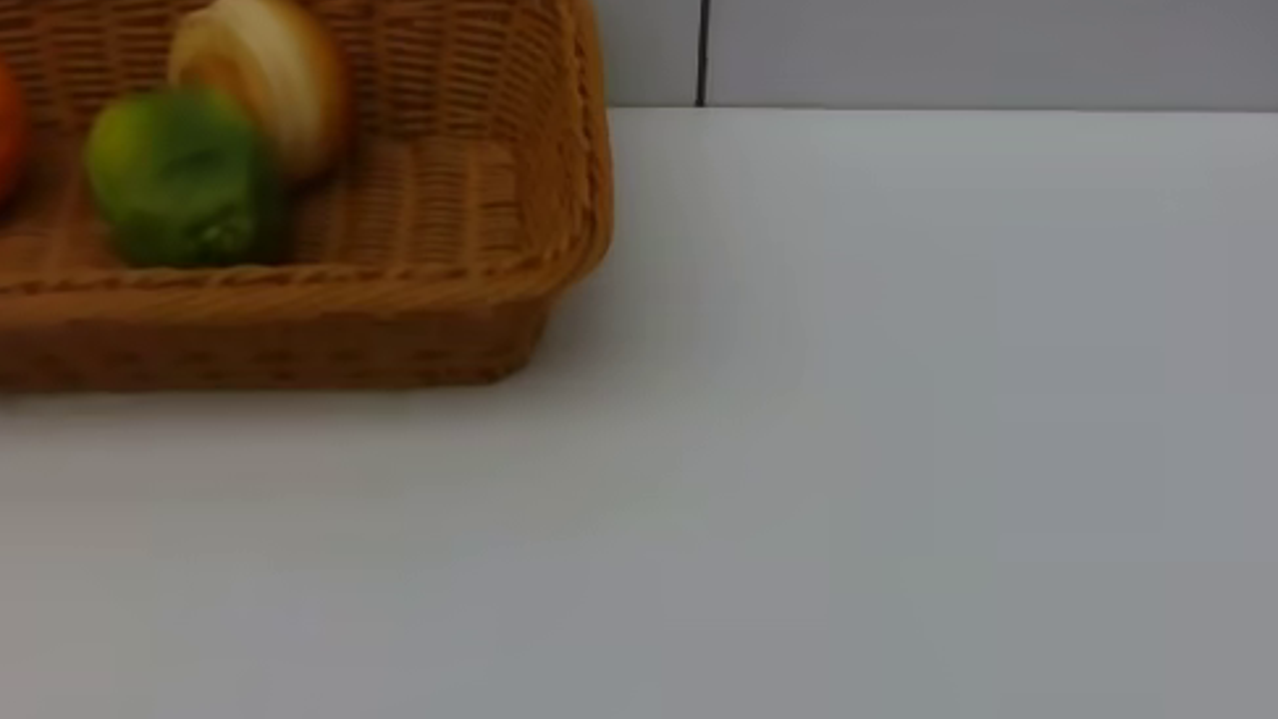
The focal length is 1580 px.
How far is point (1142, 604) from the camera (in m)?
0.494
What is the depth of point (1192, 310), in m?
0.596
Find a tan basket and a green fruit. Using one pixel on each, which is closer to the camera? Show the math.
Tan basket: pixel (465, 211), depth ≈ 61.1 cm
Green fruit: pixel (185, 179), depth ≈ 52.4 cm
Compare the depths: 52.4 < 61.1
Closer to the camera: green fruit
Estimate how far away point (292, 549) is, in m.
0.503
